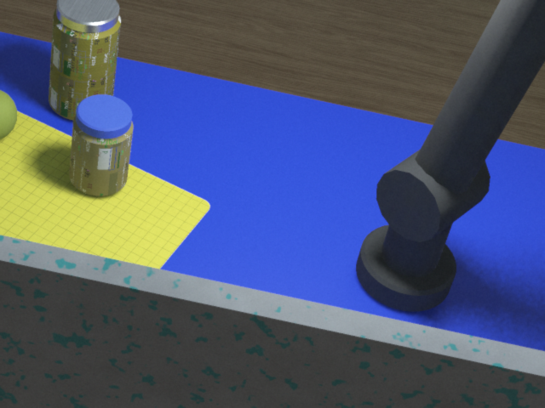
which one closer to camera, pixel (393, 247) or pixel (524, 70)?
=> pixel (524, 70)
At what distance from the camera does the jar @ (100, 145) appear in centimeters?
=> 143
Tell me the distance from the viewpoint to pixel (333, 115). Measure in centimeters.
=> 167
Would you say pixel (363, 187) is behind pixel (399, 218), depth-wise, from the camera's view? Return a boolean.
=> true
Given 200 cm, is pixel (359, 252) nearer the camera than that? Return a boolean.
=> true
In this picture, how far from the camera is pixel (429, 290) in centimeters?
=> 142
